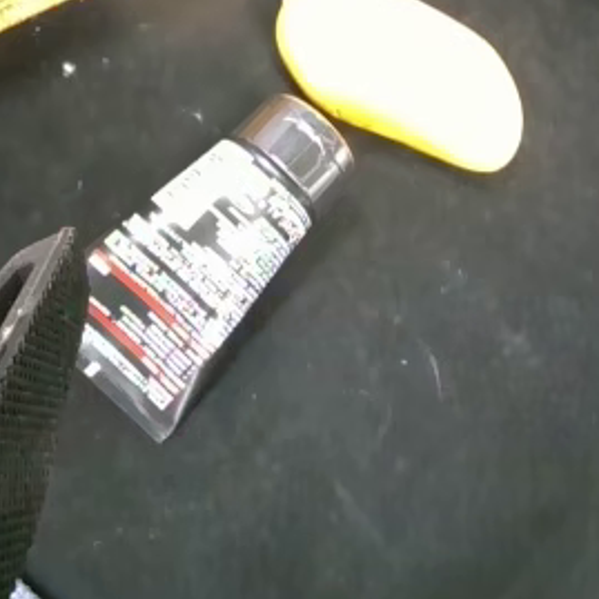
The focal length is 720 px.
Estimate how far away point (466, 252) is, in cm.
32.7
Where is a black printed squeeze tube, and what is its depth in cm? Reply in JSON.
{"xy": [185, 261], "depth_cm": 26.3}
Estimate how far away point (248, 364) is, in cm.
28.2
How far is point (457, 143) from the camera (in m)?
0.31
